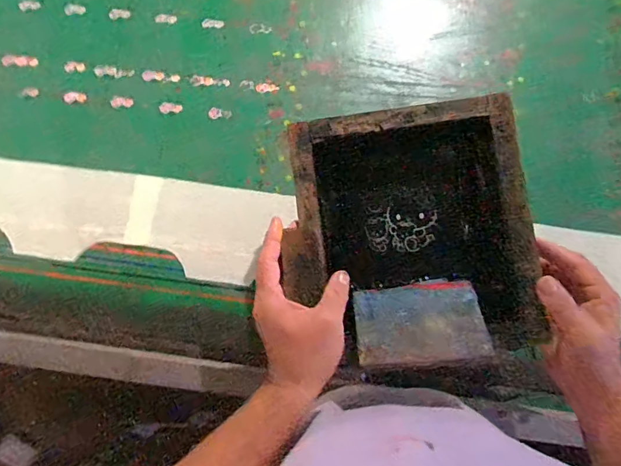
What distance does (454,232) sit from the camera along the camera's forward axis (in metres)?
0.518

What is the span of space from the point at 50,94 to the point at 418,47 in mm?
576

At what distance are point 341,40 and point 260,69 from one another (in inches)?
5.30

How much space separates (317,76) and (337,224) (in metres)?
0.284

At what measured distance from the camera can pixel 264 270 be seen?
463 mm

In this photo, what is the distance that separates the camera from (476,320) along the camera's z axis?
0.464 m

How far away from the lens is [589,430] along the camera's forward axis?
0.446 meters

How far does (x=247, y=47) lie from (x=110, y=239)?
1.172 ft

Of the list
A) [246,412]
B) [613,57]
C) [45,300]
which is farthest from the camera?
[613,57]

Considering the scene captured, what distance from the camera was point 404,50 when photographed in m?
0.732

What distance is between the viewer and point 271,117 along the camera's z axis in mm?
688

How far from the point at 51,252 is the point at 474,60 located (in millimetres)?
682

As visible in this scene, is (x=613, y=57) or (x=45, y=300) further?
(x=613, y=57)

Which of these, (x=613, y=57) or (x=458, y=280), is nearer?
(x=458, y=280)

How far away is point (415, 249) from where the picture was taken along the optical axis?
0.531 m

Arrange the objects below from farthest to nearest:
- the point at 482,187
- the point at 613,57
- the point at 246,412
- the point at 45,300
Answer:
the point at 613,57 → the point at 45,300 → the point at 482,187 → the point at 246,412

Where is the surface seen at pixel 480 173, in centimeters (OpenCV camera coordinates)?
(18.1, -6.3, 50.4)

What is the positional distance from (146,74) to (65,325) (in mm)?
388

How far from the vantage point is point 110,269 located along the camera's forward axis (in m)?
0.642

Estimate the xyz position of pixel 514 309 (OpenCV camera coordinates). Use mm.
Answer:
(207, 77, 484)

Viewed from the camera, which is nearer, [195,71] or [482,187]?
[482,187]

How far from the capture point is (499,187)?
493mm

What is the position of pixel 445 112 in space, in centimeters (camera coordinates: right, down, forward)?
(14.3, -12.8, 49.8)
